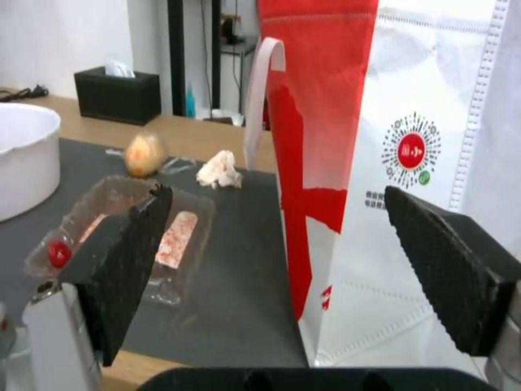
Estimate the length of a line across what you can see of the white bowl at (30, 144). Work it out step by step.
Actual size ≈ 18.7 cm
Edge pixels: (30, 105), (30, 208)
Apparent size = 208 − 105 = 103 px
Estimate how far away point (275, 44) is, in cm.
26.7
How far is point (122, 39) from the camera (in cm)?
83.8
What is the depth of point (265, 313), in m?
0.352
